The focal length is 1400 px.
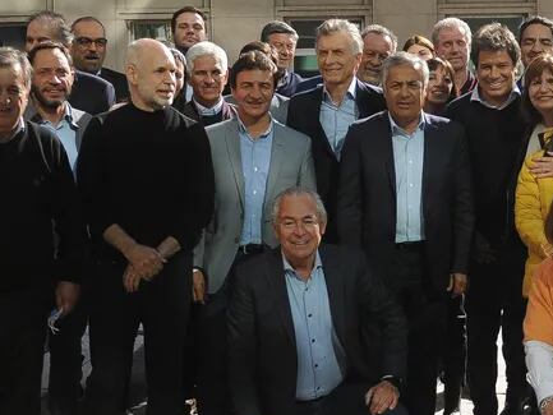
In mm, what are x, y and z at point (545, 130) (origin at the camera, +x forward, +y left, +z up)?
(7340, -1389, 395)

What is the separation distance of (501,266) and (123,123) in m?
2.23

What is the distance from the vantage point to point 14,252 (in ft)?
20.5

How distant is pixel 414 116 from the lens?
737cm

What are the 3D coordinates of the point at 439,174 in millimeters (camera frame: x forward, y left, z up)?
(7346, -848, 172)

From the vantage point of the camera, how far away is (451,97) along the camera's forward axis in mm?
9239

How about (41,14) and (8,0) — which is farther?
(8,0)

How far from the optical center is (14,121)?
6.30 meters

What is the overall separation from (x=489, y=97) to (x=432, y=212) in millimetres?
875

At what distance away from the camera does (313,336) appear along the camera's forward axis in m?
6.79

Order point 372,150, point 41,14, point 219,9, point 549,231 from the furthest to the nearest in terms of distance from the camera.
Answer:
point 219,9 > point 41,14 > point 372,150 > point 549,231

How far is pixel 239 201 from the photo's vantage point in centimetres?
720

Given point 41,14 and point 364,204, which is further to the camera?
point 41,14

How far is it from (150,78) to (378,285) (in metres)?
1.52

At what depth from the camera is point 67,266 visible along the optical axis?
21.5 feet

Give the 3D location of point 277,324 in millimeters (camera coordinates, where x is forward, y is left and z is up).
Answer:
(6713, -6, -565)

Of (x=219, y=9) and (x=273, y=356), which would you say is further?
(x=219, y=9)

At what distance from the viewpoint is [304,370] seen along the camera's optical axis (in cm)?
680

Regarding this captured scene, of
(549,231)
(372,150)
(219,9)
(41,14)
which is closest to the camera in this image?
(549,231)

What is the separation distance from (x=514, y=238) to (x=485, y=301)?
45 cm

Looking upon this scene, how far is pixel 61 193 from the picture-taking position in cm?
648

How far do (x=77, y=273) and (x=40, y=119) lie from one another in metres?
1.43

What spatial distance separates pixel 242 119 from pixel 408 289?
124cm
